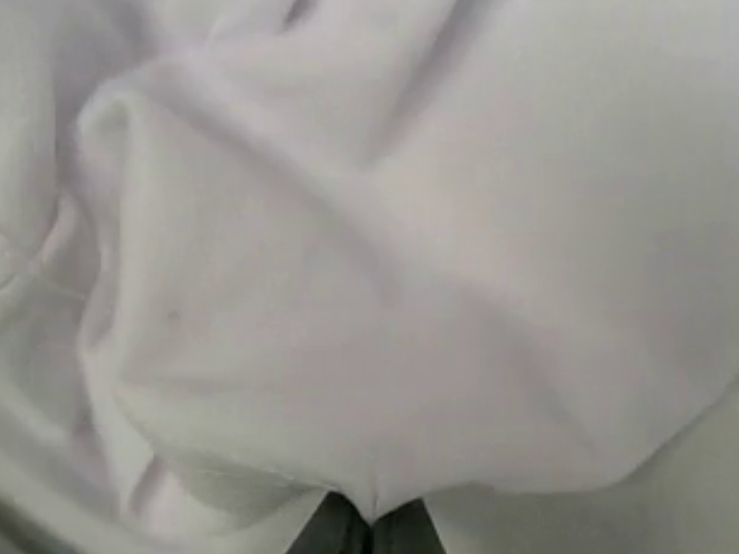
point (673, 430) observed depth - 17.3 centimeters
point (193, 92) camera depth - 17.7 centimeters
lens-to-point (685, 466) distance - 17.3 centimeters
